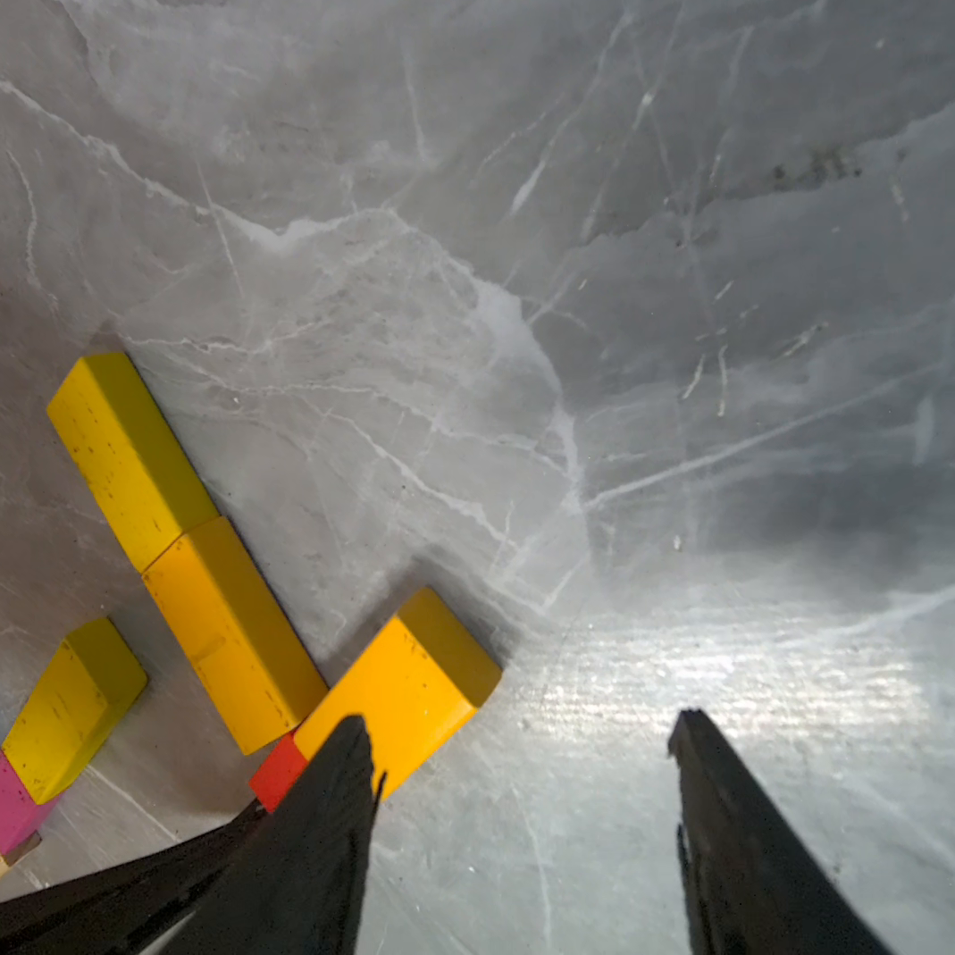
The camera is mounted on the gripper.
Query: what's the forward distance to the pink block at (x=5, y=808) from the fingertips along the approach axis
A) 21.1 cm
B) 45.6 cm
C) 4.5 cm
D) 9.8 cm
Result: D)
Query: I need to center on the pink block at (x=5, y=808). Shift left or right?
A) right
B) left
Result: B)
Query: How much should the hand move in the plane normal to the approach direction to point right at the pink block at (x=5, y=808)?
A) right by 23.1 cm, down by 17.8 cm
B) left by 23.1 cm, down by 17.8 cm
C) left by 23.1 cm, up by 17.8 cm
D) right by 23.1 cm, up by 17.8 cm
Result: B)
